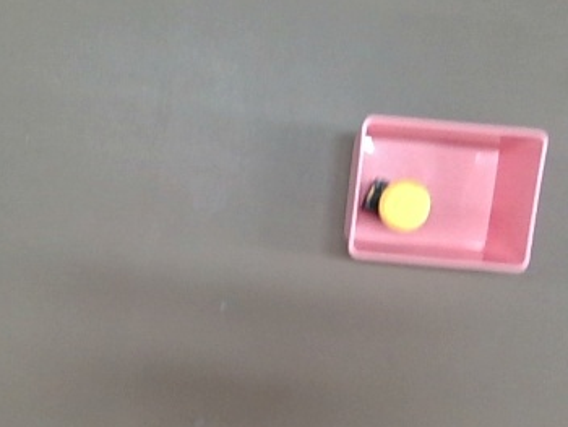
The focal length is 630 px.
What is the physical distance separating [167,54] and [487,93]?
0.916 ft

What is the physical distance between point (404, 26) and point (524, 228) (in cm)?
19.8

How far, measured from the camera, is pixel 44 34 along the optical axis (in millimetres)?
542

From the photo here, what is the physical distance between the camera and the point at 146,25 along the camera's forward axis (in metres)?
0.549

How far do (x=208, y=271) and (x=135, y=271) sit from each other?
0.066 meters

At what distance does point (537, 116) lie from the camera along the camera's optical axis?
581 millimetres

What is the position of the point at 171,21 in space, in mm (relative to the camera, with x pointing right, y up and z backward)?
(-98, 163, -551)

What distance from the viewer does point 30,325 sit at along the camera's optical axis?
1.818 ft

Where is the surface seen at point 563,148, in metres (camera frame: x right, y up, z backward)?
(0.244, 0.055, -0.585)

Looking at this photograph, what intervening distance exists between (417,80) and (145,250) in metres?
0.282

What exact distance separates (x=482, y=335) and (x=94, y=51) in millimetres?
431

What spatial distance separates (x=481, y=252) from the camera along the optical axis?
58.0 cm

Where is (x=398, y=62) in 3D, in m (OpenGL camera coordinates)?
(0.097, 0.128, -0.569)

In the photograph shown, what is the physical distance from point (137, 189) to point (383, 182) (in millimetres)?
216

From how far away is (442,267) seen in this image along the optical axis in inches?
22.91

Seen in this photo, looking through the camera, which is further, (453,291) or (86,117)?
(453,291)

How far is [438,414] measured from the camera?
0.590m

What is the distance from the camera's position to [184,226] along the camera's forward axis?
22.09 inches

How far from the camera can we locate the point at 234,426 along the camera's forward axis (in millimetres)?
575
